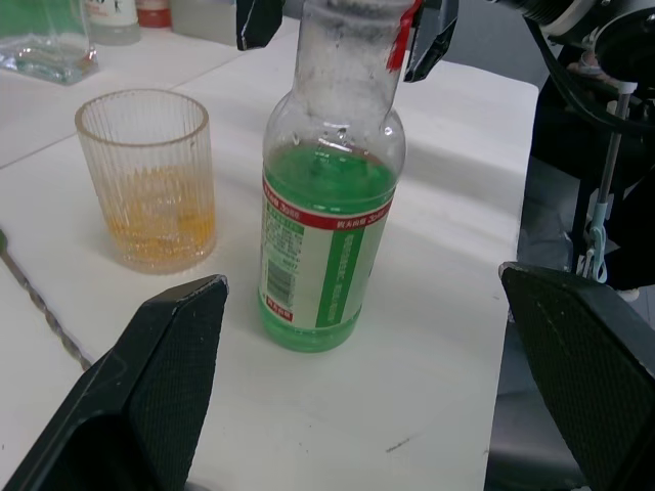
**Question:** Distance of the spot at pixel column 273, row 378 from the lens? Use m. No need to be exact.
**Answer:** The depth is 0.22 m.

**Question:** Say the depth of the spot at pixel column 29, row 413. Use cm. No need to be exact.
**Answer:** It's roughly 19 cm from the lens.

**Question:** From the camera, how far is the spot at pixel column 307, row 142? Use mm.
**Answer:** The depth is 163 mm.

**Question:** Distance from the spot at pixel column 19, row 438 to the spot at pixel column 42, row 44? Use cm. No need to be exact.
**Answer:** Estimated: 40 cm.

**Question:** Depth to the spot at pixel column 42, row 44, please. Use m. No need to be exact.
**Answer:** Looks like 0.40 m.

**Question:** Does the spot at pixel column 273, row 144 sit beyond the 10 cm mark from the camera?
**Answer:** yes

